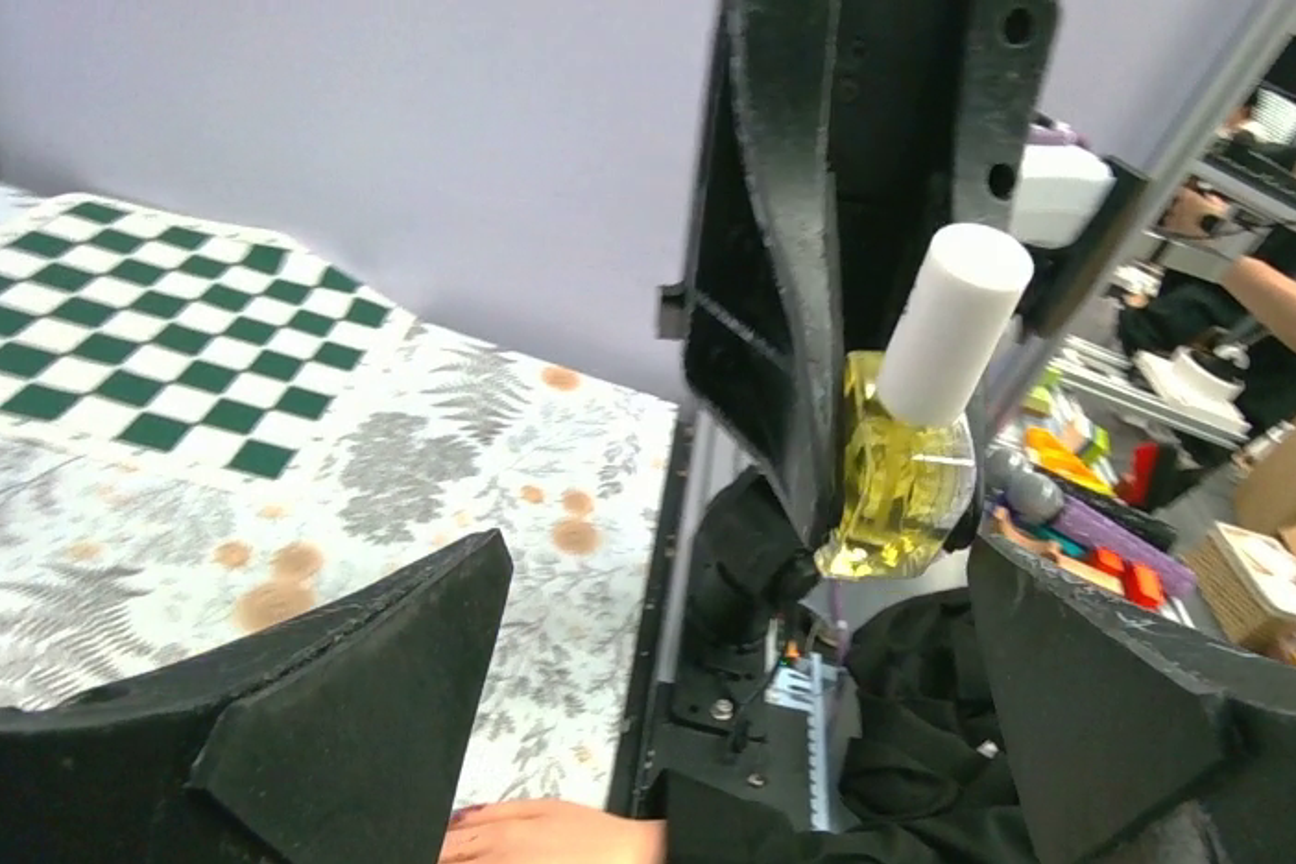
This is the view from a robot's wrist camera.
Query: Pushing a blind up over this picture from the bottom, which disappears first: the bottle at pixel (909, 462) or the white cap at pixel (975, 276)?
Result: the bottle
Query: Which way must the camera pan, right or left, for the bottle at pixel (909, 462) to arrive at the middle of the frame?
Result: right
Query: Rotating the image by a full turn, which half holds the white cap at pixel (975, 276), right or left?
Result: right
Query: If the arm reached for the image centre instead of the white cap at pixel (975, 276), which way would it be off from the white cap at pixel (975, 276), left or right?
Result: left
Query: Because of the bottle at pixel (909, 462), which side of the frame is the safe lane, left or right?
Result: left
